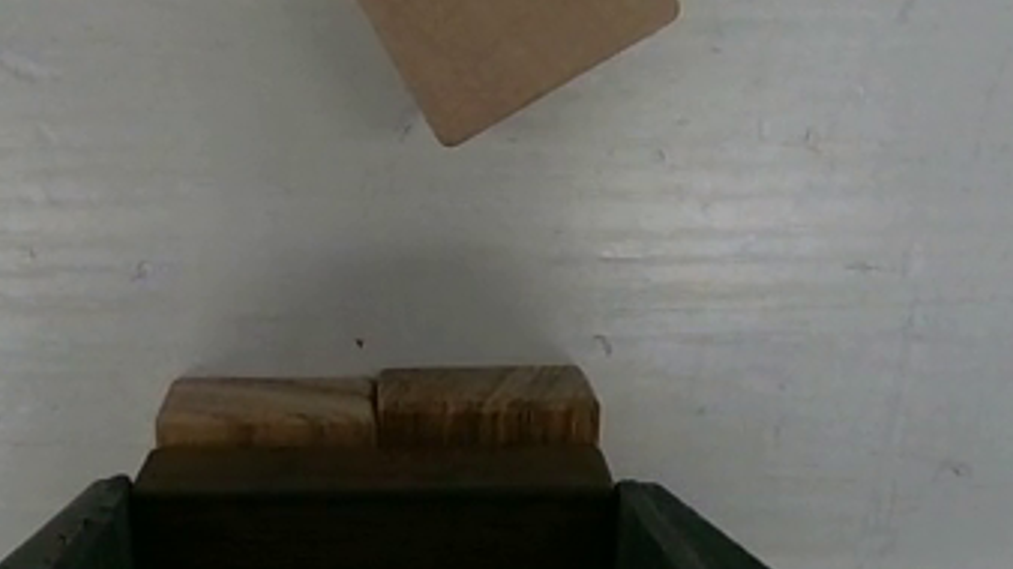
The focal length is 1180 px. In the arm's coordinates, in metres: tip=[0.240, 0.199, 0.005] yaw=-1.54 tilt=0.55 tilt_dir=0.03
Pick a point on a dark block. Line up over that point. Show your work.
Dark block: pixel (376, 567)
Spot straight below the gripper: (387, 486)
Gap right in the image ≈ -0.001 m
Gap up in the image ≈ -0.007 m
Image right, in the arm's axes = (cos(yaw), sin(yaw)) = (cos(-1.54), sin(-1.54)) = (0.031, -1.000)
Image up, in the arm's axes = (-sin(yaw), cos(yaw)) = (1.000, 0.031)
Move = gap right × image right + gap up × image up = -0.001 × (0.031, -1.000) + (-0.007) × (1.000, 0.031) = (-0.007, 0.001) m
Target = tip + move = (0.240, 0.199) + (-0.007, 0.001) = (0.233, 0.200) m
Distance to move = √((-0.007)² + 0.001²) = 0.007 m
Lined up to begin with (within 0.02 m)? 0.007 < 0.02, so yes
